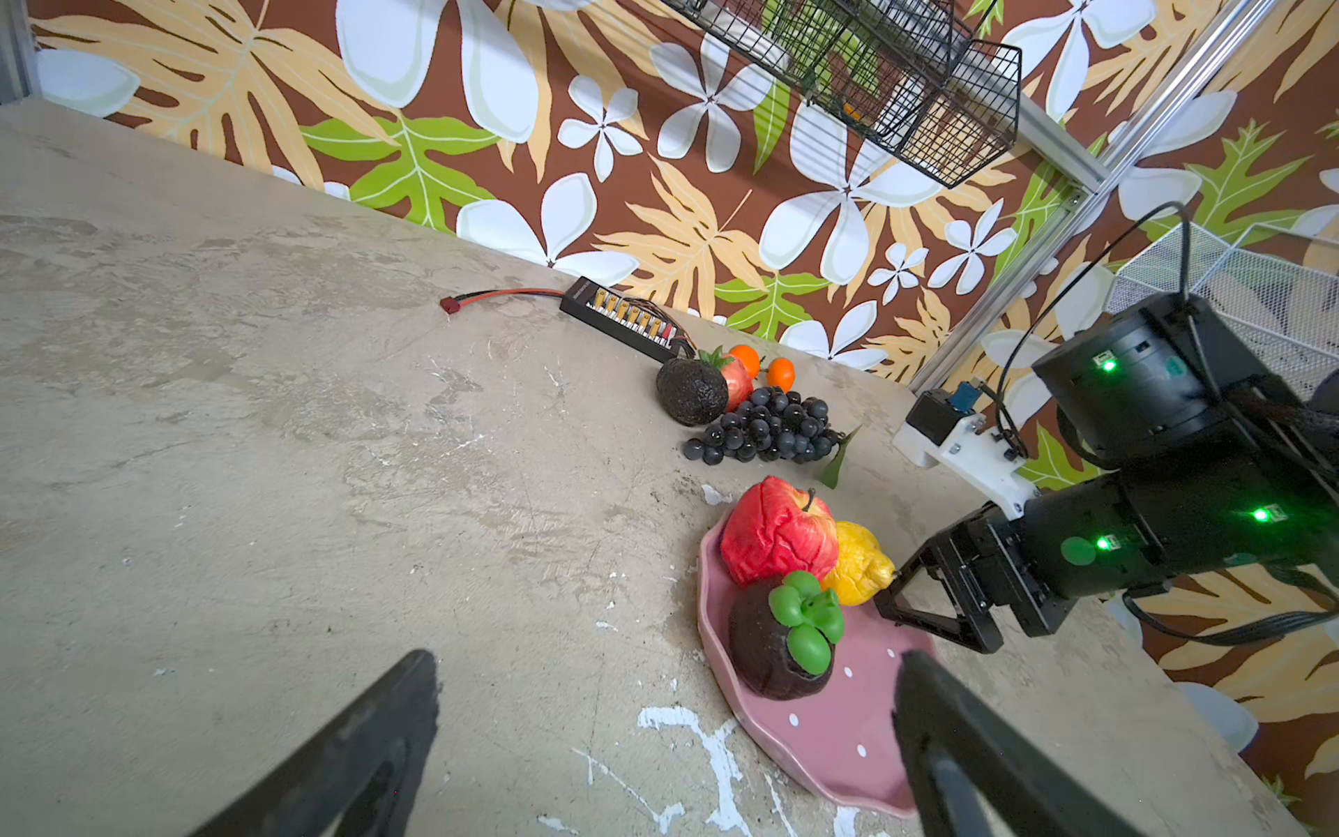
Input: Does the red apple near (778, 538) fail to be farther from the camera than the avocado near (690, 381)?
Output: yes
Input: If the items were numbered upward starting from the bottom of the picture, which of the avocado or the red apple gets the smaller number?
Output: the red apple
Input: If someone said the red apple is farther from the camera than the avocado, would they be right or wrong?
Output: wrong
